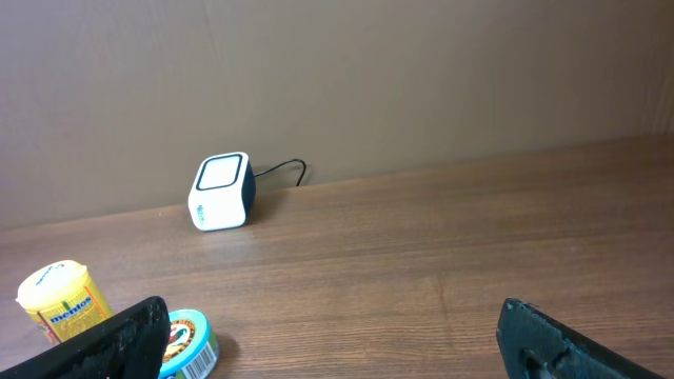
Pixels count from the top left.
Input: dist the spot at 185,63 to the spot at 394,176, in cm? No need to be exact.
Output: ~41 centimeters
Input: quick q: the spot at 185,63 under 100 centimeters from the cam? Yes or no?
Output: yes
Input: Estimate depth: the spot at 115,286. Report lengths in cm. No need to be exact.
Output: Approximately 46 centimeters.
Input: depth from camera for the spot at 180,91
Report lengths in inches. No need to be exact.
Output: The spot at 180,91 sits about 24 inches away.
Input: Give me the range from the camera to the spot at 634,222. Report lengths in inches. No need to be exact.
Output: Its depth is about 15 inches.
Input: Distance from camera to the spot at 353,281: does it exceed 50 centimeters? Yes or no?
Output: no
